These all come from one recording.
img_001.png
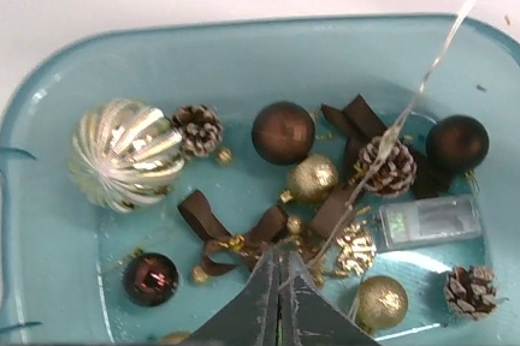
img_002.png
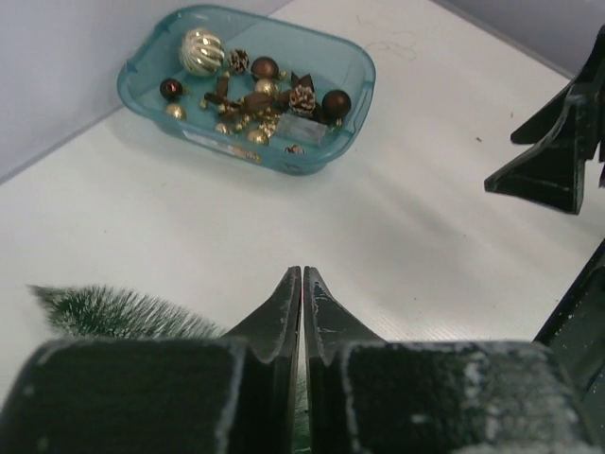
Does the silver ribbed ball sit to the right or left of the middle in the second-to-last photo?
left

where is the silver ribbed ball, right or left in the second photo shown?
left

